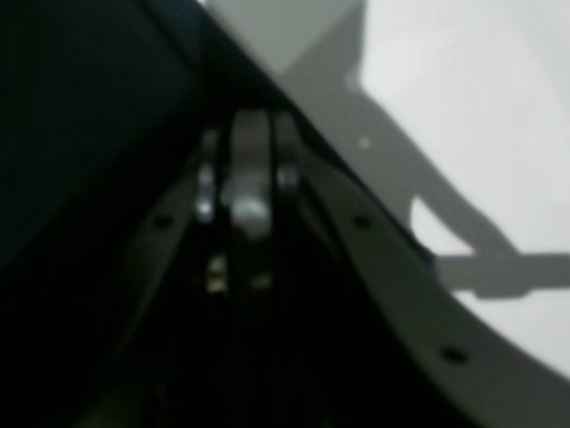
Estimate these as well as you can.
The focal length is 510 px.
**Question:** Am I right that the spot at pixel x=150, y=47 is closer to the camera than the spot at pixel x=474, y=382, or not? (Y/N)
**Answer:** N

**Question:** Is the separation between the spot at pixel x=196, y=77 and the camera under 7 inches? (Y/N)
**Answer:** Y

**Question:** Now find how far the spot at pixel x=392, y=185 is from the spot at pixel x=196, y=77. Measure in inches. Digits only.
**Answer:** 2.5

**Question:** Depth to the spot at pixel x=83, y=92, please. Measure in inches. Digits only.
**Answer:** 4.9

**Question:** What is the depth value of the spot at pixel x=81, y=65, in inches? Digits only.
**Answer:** 4.8

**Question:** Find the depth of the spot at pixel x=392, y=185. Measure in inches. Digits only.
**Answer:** 5.7

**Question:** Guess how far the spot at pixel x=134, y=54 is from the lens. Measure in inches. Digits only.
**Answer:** 4.8

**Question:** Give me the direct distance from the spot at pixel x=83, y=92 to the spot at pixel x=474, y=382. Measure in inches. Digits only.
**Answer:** 4.3

